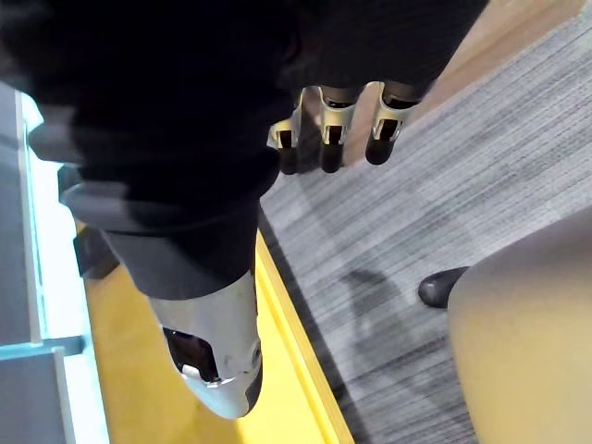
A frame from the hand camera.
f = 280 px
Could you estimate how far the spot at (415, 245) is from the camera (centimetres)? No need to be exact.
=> 58 centimetres
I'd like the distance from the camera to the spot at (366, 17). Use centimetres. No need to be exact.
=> 6 centimetres
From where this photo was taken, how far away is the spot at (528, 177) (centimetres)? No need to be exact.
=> 52 centimetres
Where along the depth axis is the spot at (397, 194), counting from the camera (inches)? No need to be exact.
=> 24 inches
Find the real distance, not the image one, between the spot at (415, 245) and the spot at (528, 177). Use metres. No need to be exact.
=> 0.23 metres
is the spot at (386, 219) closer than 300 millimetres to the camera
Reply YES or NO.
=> NO
